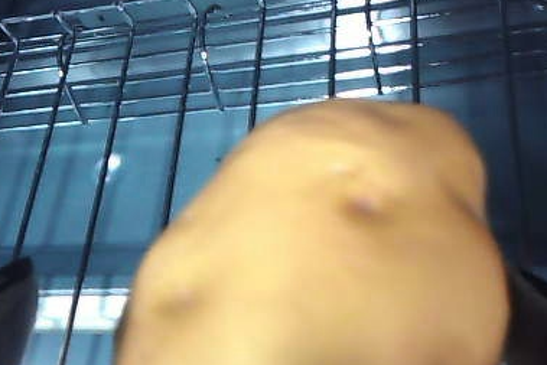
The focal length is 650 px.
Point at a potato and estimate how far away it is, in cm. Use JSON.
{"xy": [313, 297], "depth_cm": 8.3}
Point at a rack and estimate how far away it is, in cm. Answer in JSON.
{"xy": [156, 94], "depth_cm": 29.2}
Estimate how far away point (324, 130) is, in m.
0.10
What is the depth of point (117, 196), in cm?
27.4
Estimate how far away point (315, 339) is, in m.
0.08
